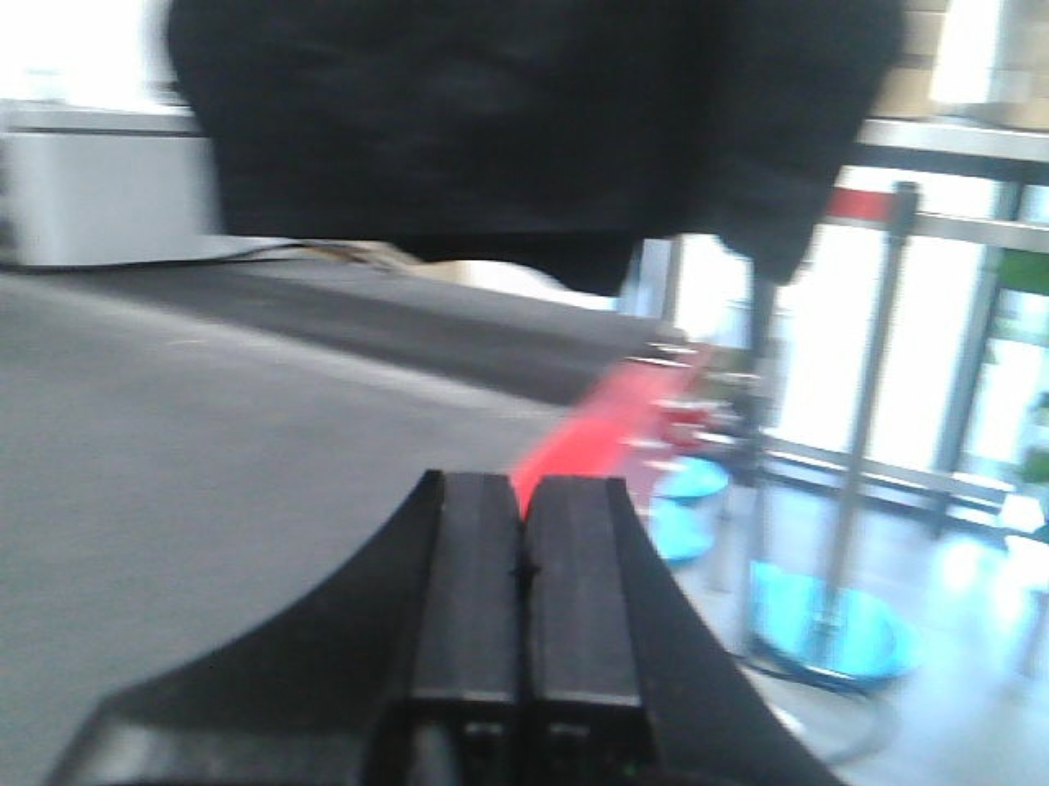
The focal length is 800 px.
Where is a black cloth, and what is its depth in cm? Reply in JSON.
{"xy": [525, 115], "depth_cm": 65.9}
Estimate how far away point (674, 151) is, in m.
0.646
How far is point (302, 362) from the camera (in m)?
0.638
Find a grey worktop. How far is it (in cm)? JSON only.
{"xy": [199, 426], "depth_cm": 49.1}
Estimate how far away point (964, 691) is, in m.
1.462
